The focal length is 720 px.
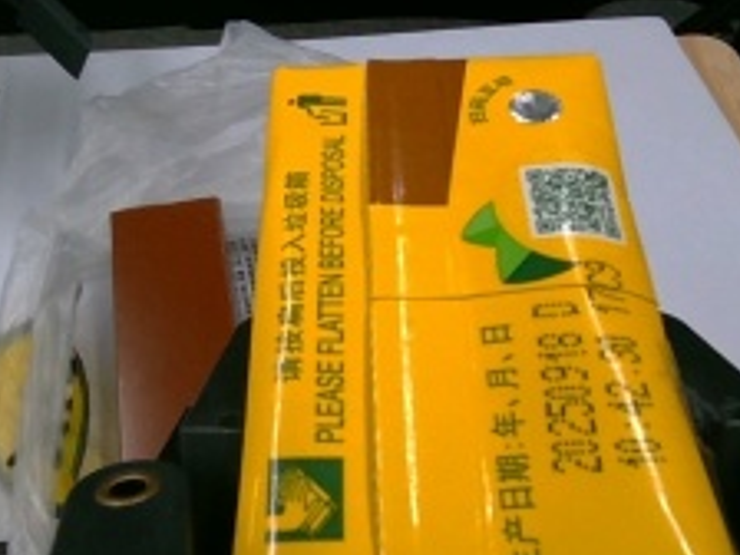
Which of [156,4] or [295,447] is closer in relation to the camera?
[295,447]

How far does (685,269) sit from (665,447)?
0.355m

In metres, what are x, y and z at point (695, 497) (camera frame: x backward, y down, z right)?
(-0.065, 0.021, 0.030)

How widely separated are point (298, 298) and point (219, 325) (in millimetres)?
221

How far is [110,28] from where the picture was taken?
4.410 ft

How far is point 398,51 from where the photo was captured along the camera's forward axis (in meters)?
0.483

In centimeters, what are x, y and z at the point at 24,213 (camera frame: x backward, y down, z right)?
(-39.6, -3.5, -18.6)

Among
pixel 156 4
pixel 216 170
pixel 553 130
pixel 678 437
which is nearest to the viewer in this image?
pixel 678 437

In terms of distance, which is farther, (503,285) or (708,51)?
(708,51)

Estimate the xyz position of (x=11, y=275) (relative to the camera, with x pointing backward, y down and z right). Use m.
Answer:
(-0.353, -0.001, -0.173)

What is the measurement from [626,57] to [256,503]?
1.623 feet

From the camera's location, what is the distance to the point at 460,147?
3.53 inches

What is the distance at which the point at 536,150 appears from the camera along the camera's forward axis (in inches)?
3.49

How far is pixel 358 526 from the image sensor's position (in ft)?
0.216

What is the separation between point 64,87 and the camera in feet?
1.481

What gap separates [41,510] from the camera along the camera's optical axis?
0.894ft

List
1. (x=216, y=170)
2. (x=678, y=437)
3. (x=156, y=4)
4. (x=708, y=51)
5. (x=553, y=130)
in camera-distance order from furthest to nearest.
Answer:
(x=156, y=4) → (x=708, y=51) → (x=216, y=170) → (x=553, y=130) → (x=678, y=437)

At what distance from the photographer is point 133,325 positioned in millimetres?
294

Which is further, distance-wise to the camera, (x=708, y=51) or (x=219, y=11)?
(x=219, y=11)

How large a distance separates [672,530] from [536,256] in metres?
0.032

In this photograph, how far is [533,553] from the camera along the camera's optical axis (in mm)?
64

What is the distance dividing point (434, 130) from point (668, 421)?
45 mm

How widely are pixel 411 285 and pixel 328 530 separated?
0.028 meters
